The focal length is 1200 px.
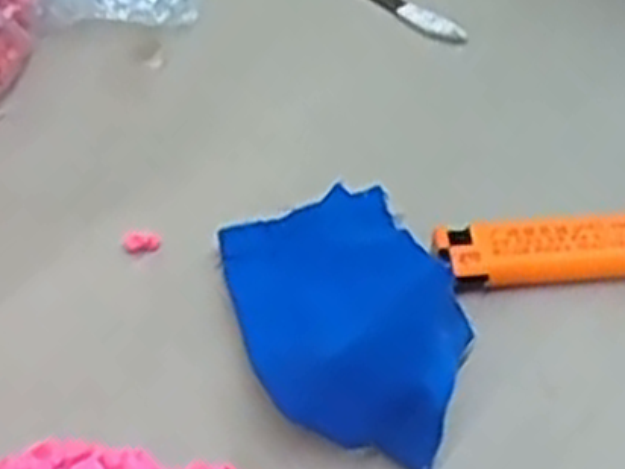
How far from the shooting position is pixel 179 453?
1.256ft

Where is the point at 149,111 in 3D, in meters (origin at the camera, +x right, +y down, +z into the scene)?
(-0.064, -0.048, 0.485)

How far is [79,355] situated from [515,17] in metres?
0.247

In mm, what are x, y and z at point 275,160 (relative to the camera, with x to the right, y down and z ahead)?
(-14, -28, 466)

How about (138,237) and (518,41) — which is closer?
(138,237)

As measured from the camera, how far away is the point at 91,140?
0.475m

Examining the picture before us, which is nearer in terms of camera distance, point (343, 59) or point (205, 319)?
point (205, 319)

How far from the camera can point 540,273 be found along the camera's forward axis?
0.418 meters

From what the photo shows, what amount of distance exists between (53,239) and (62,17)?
0.369ft

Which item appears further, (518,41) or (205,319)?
(518,41)

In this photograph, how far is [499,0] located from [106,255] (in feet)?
0.708

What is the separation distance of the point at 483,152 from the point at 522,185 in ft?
0.077

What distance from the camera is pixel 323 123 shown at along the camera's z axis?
0.482m

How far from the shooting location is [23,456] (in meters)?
0.370

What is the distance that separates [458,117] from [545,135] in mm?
36

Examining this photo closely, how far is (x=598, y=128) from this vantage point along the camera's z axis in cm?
47.9

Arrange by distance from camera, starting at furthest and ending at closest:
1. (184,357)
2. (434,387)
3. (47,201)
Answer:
(47,201), (184,357), (434,387)

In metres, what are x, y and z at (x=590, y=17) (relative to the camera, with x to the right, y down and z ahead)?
(0.124, -0.097, 0.533)

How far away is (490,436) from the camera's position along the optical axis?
1.243ft

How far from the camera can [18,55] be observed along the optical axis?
0.494 m

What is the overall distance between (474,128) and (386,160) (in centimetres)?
4.1

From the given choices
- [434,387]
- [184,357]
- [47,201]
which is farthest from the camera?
[47,201]

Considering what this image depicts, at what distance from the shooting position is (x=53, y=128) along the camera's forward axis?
480 mm
